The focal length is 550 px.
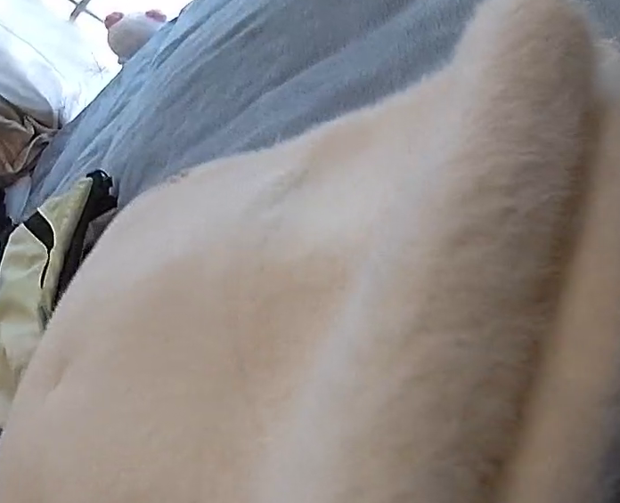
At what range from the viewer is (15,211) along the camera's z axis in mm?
1293

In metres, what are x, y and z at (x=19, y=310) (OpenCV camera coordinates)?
(-0.335, 0.047, 0.567)

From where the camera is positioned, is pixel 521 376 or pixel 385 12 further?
pixel 385 12

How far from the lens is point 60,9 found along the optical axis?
120.7cm

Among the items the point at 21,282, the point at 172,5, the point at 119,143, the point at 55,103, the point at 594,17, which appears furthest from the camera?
the point at 55,103

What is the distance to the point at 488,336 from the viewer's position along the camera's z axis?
7.3 centimetres

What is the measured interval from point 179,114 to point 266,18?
0.128 metres

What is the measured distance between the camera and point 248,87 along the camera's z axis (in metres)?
0.445

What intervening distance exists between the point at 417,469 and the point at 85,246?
52.7 centimetres

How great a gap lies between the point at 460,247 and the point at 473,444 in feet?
0.095

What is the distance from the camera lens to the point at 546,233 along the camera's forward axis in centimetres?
8.0

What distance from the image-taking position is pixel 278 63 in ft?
1.404

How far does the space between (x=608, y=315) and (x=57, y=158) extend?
1.364 m

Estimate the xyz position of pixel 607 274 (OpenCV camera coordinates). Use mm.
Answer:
(46, 1, 77)

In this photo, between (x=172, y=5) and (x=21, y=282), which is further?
(x=172, y=5)

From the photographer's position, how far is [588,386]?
69mm

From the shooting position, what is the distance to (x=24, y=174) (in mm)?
1370

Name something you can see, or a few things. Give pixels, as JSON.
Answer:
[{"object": "fleece", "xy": [273, 374]}]
